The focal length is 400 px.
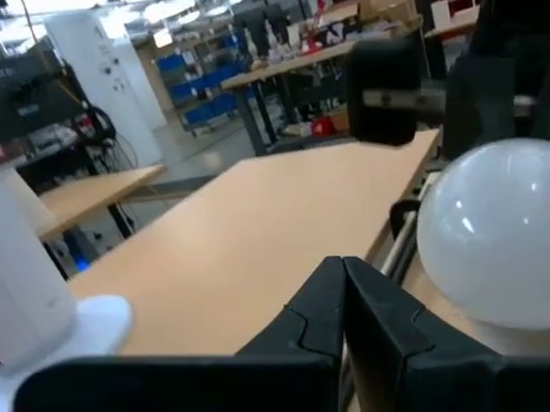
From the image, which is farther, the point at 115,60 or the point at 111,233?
the point at 115,60

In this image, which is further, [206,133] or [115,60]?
[206,133]

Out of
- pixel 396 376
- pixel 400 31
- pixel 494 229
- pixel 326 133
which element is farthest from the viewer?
pixel 326 133

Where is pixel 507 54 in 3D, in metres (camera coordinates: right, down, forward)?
(0.112, -0.073, 0.182)

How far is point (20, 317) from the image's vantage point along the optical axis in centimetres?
60.0

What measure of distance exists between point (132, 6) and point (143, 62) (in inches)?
27.93

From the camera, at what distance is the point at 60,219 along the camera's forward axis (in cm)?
138.8

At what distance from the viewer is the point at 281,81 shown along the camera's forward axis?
309.8 centimetres

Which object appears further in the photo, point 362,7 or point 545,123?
point 362,7

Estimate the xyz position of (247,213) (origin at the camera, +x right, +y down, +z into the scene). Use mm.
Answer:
(-63, 18, 958)

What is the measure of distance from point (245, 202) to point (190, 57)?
5225 millimetres

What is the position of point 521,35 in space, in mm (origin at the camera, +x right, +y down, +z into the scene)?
(120, -83, 183)

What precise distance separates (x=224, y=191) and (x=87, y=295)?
1.535ft

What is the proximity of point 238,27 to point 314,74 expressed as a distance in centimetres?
66.1

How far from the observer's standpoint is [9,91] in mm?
2180

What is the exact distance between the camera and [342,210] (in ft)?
2.61

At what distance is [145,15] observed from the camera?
5546 mm

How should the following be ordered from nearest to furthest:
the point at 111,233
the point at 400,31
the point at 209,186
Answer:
the point at 209,186, the point at 400,31, the point at 111,233

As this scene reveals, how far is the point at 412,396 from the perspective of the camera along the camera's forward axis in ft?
0.18

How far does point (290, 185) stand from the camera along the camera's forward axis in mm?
1038

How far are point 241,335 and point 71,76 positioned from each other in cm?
228.7

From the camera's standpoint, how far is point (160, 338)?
614mm

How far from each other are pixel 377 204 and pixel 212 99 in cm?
517.6
